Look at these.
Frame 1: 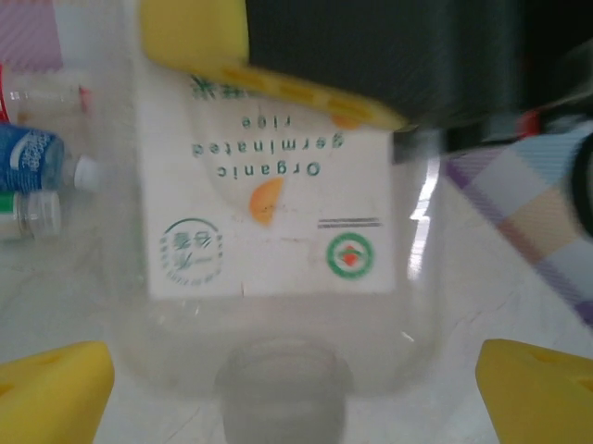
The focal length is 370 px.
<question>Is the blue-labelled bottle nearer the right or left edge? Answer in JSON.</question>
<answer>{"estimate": "left"}</answer>
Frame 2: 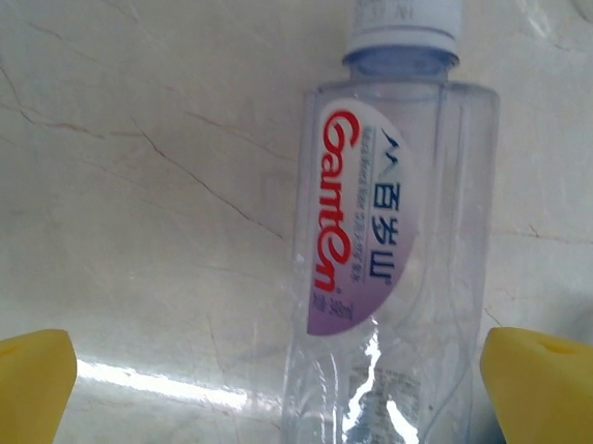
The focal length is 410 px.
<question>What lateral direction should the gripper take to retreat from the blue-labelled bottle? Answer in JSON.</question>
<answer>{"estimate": "left"}</answer>
